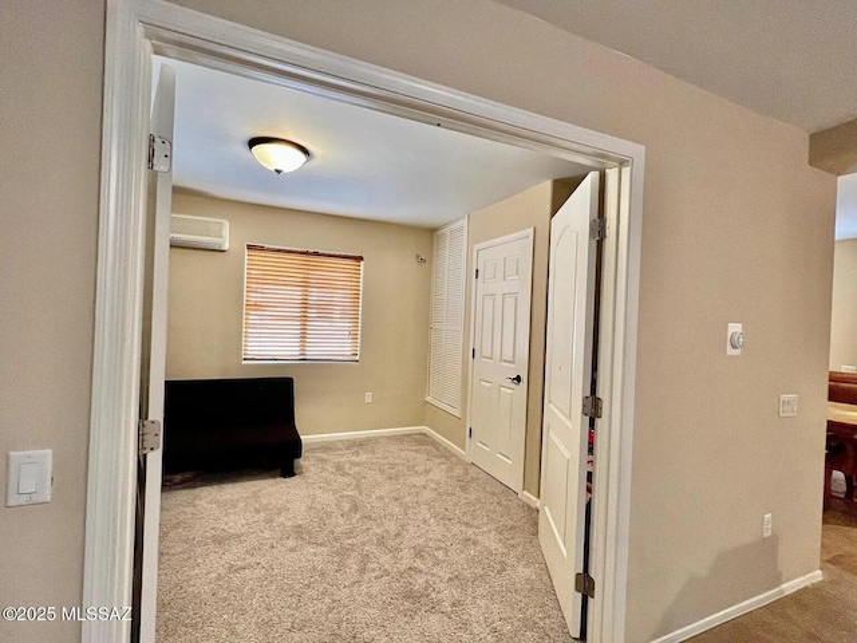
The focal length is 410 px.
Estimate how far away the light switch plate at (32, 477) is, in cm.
89.2
